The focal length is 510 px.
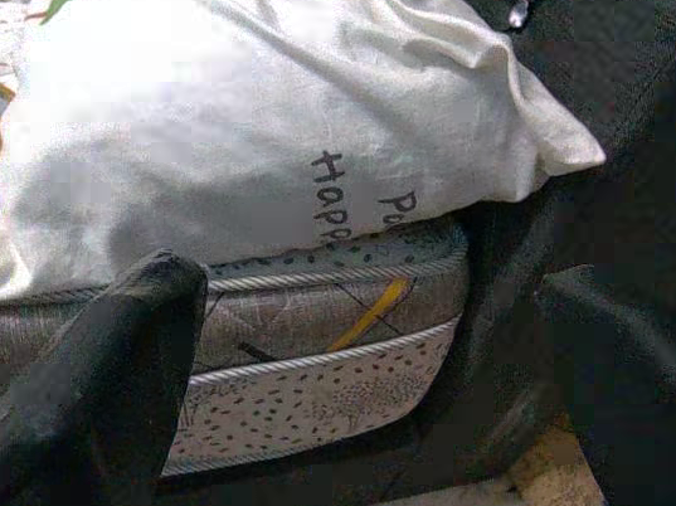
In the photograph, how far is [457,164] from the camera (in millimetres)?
309

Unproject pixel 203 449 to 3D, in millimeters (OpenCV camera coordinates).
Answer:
(-114, 166, 429)

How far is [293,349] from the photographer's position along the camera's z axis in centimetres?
36.9

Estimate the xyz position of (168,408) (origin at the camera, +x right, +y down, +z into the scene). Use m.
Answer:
(-0.027, 0.025, 0.082)

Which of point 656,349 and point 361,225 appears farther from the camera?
point 361,225

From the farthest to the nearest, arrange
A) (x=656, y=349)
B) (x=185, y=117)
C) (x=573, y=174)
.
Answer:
1. (x=573, y=174)
2. (x=185, y=117)
3. (x=656, y=349)

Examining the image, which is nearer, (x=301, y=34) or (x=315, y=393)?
(x=301, y=34)

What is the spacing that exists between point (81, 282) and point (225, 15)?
0.173 meters

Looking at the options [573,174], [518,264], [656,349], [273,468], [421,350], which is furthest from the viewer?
[273,468]

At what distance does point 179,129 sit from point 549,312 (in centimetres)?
22.9

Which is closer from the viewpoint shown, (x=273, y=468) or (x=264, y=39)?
(x=264, y=39)

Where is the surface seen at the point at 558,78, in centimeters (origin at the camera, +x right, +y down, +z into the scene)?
(13.7, -10.9, 32.4)

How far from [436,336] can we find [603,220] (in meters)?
0.154

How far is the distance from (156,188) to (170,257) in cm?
20.3

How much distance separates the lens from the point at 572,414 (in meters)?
0.092

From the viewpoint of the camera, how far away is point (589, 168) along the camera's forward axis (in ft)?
0.991

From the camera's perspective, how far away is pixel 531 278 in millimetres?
375

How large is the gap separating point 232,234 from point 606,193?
22.8cm

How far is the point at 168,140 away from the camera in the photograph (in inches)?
10.79

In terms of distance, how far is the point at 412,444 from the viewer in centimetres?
54.3

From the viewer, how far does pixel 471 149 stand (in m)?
0.304

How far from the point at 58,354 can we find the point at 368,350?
33.9 cm

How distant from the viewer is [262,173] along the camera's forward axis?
0.939 feet
